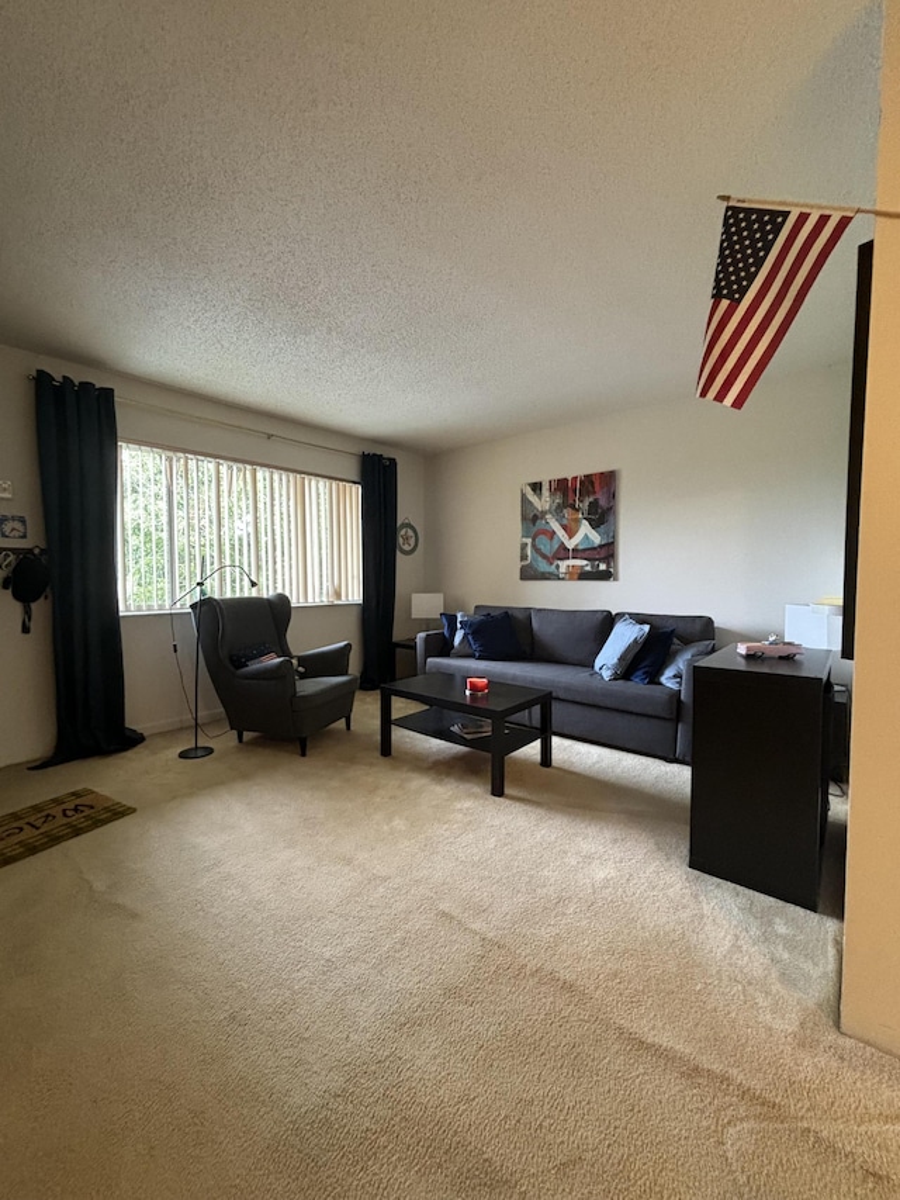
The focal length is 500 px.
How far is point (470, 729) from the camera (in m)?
3.039
